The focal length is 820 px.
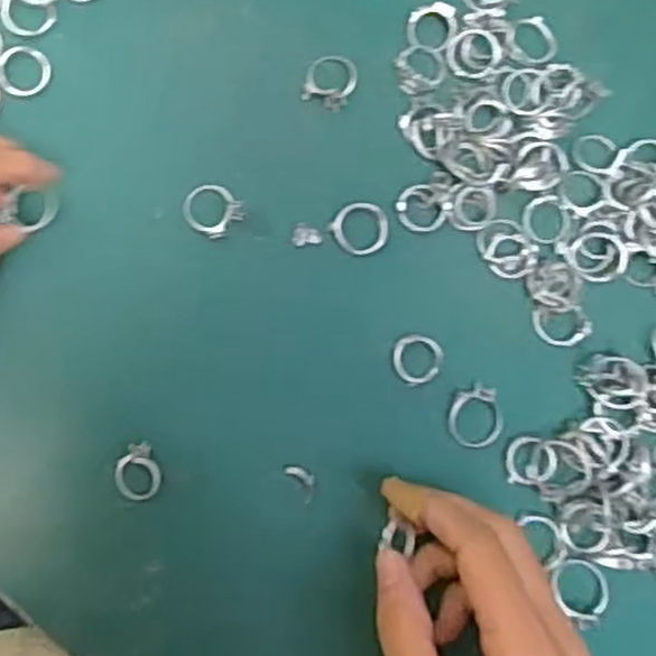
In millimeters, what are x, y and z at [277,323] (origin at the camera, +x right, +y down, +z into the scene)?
(-22, -3, 352)

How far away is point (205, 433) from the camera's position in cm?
34.6

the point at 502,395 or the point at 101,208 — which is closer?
the point at 101,208

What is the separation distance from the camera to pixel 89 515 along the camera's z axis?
1.109 ft

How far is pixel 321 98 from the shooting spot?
1.165 feet

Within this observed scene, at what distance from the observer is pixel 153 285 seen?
0.341m

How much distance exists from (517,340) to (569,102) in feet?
0.357

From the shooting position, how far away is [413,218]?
36.4cm

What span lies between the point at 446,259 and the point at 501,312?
3.3 cm

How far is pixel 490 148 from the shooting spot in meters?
0.368

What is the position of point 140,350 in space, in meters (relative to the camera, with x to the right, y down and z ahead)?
(-0.079, 0.009, 0.342)

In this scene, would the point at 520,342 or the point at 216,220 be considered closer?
the point at 216,220

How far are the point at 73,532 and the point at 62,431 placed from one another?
0.040m

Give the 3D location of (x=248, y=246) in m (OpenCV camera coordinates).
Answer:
(-0.035, -0.035, 0.349)

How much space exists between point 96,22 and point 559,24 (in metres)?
0.210

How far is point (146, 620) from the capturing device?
0.340m

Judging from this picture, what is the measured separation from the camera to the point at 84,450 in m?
0.339

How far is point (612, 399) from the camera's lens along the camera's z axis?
0.380 meters

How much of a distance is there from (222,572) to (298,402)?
0.075 metres

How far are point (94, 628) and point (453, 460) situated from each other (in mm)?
162
